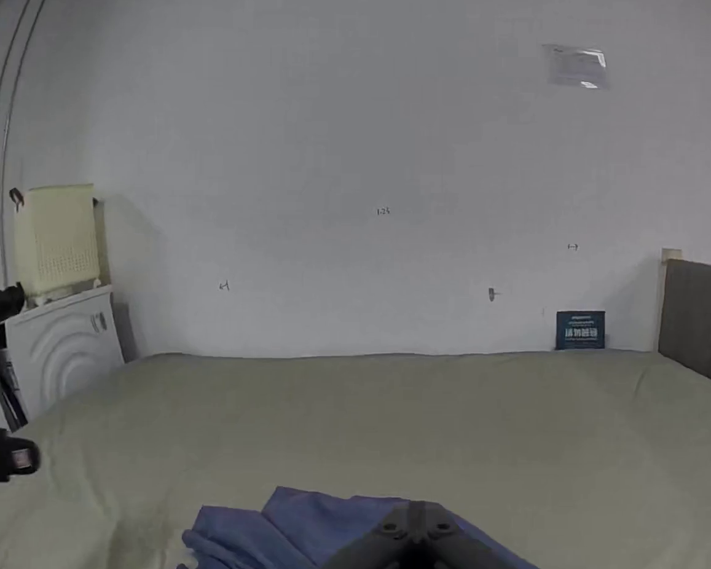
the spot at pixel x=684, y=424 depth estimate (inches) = 16.2
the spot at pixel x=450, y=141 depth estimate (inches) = 41.2
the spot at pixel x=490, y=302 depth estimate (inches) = 42.1
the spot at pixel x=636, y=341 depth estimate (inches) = 36.6
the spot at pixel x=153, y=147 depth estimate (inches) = 52.7
